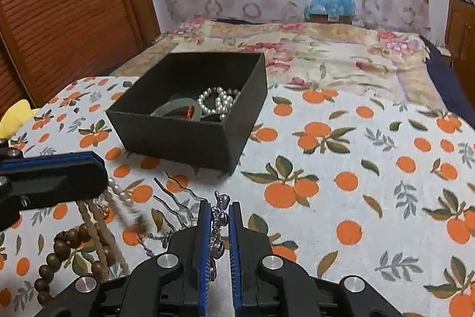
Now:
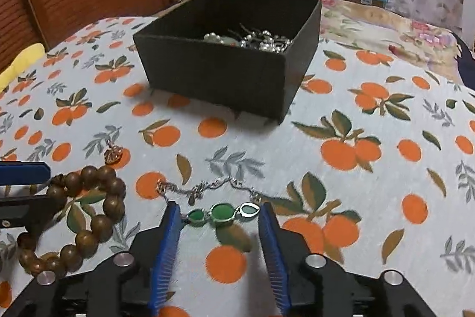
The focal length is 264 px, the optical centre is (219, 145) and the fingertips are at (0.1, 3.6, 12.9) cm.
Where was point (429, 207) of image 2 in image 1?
[364, 229]
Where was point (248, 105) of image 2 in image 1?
[204, 162]
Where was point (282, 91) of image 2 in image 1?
[227, 151]
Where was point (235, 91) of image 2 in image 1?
[192, 152]
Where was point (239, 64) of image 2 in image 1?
[190, 132]
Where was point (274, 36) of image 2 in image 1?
[227, 90]
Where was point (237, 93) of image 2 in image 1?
[194, 153]
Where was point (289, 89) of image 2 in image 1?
[237, 143]
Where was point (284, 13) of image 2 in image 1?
[232, 70]
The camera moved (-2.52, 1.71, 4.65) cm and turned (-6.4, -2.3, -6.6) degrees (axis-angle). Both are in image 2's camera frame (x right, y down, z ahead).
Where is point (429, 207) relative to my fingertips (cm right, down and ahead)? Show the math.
Same point in image 1: (364, 229)
Lens distortion: too large to triangulate
Depth by eye ≈ 12.5 cm
Right of the camera ≈ 13.4 cm
Down from the camera ≈ 4.0 cm
Offset = (right, down, depth) - fingertips = (13.4, 4.0, 12.5) - (0.1, 3.6, 12.9) = (13.3, 0.4, -0.4) cm
If I closed now, would that point be between the fingertips? no
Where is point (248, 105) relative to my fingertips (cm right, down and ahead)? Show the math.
Same point in image 1: (204, 162)
Lens distortion: small
Without the rotation = (204, 162) rotated by (6.4, 2.3, 6.6) degrees = (214, 131)
Parallax in x = 214 - 248 = -34 px
Pixels from centre = 214 - 219 = -5 px
Depth = (focal length × move right - pixels from centre × move ahead) / parallax = (264 × (-2.52) - (-5) × 4.65) / (-34) = (-665.28 - (-23.25)) / (-34) = -642.03 / (-34) = 18.9 cm
Right of the camera = (x - centre x) × depth / focal length = (248 - 219) × 18.9 / 264 = 2.1 cm
Down from the camera = (y - centre y) × depth / focal length = (105 - 145) × 18.9 / 264 = -2.9 cm
Offset = (right, down, depth) - fingertips = (2.1, -2.9, 18.9) - (0.1, 3.6, 12.9) = (2.0, -6.5, 6.0) cm
If I closed now, would that point be between the fingertips? no
